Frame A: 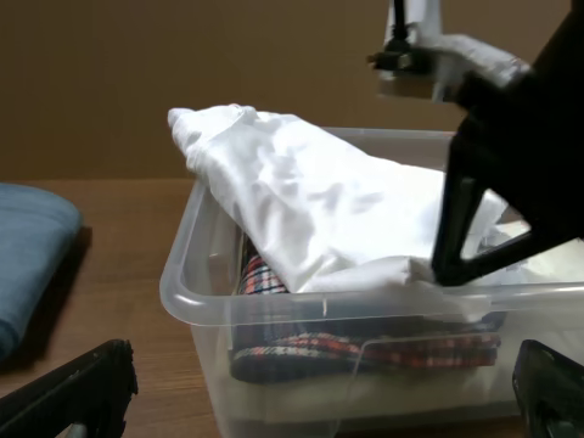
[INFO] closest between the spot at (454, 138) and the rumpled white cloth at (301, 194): The spot at (454, 138).
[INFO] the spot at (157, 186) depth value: 23.2 inches.
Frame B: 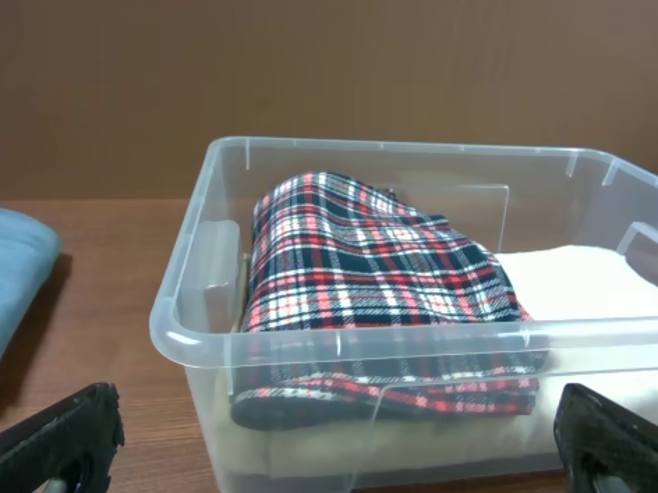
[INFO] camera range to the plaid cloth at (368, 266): 11.2 inches.
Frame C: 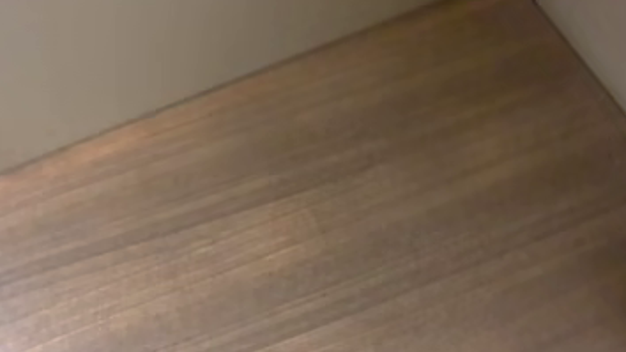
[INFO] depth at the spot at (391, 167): 21.3 inches.
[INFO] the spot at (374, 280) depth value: 19.5 inches.
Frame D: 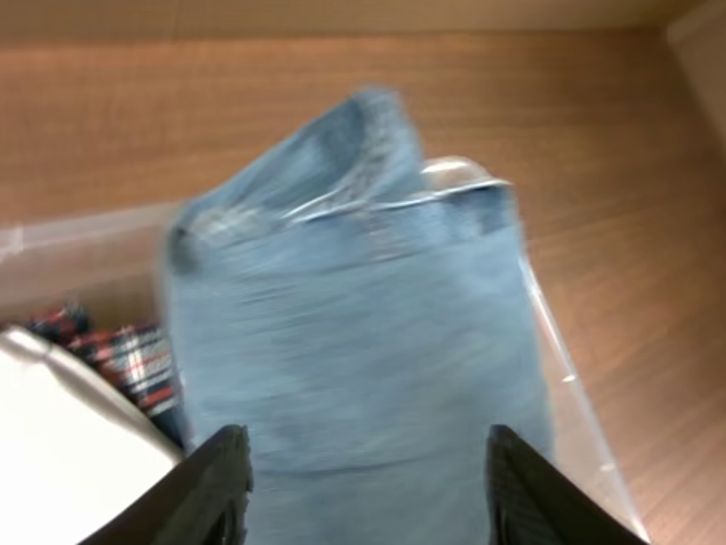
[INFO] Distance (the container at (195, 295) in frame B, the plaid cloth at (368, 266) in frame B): 4.3 inches.
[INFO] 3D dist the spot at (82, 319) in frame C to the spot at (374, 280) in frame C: 9.8 inches.
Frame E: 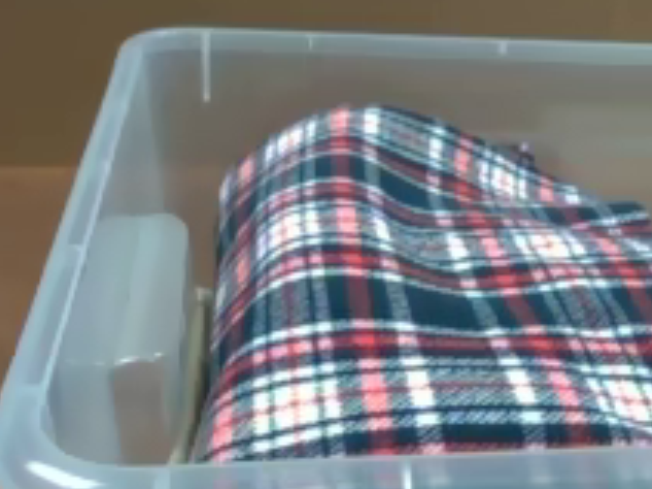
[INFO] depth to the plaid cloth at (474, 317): 11.1 inches.
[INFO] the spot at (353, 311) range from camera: 10.7 inches.
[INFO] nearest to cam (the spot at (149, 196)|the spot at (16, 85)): The spot at (149, 196).
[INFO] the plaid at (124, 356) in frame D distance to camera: 9.0 inches.
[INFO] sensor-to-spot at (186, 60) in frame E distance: 15.7 inches.
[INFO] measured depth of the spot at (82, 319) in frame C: 18.2 inches.
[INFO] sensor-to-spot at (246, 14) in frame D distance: 15.2 inches.
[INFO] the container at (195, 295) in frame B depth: 8.7 inches.
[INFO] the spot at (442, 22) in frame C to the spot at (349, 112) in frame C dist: 5.9 inches.
